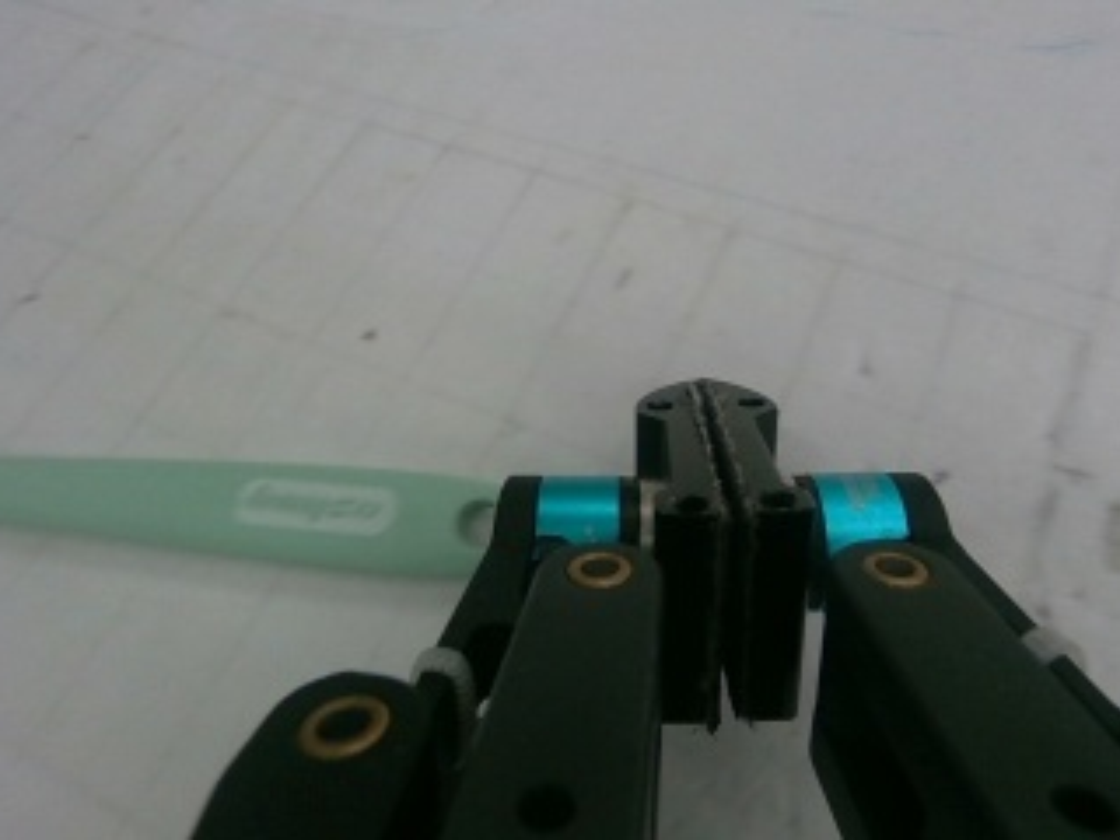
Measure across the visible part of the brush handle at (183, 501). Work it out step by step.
True size ≈ 1.4 cm
Endpoints: (179, 549), (188, 462)
Size in pixels = √((188 − 179)² + (549 − 462)²) = 87 px
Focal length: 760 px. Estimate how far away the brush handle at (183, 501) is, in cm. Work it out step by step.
Distance = focal length × true size / size in pixels = 760 × 1.4 / 87 = 12.2 cm
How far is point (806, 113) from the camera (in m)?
0.14
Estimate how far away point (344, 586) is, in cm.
11.2
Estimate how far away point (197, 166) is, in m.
0.15
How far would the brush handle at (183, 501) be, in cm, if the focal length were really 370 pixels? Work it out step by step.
Distance = focal length × true size / size in pixels = 370 × 1.4 / 87 = 6.0 cm
